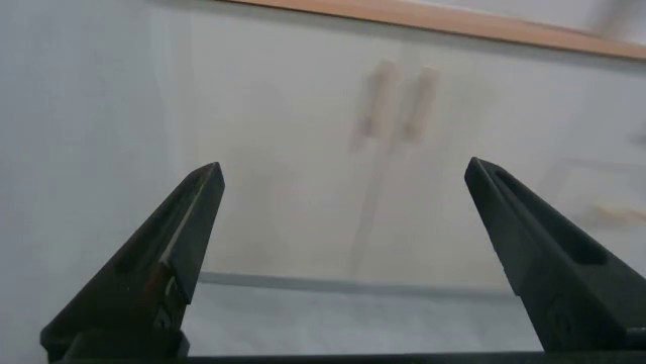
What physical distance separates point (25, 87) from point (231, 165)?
0.381m

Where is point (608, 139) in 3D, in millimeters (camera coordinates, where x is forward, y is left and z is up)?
(675, -599, 106)

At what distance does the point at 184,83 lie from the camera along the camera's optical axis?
58.8 centimetres

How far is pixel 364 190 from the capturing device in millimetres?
730

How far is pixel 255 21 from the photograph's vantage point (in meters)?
0.533

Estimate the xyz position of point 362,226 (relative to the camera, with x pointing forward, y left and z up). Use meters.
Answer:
(0.789, -0.094, -0.092)

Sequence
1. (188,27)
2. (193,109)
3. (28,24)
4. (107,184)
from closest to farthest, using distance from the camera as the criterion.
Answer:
(28,24) < (107,184) < (188,27) < (193,109)

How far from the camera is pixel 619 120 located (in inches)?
25.70

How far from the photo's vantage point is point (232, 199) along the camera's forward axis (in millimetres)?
729

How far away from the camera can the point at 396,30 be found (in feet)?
1.785

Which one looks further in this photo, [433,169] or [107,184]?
[433,169]

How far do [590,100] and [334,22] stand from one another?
1.701 feet

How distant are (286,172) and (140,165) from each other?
0.276m

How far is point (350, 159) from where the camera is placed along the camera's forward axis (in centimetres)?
68.4

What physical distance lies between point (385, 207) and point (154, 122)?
504mm

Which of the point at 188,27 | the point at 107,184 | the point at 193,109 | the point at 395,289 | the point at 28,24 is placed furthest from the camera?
the point at 395,289

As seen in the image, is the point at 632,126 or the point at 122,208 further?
the point at 632,126

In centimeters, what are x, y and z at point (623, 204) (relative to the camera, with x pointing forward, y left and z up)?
(77.9, -72.8, -3.8)

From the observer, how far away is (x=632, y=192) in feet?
2.492

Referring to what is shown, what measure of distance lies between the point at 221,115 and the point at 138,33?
19.1cm

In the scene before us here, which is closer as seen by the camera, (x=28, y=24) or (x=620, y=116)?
(x=28, y=24)

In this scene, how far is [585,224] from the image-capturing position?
2.639 feet

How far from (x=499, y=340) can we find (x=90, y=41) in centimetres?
114.8
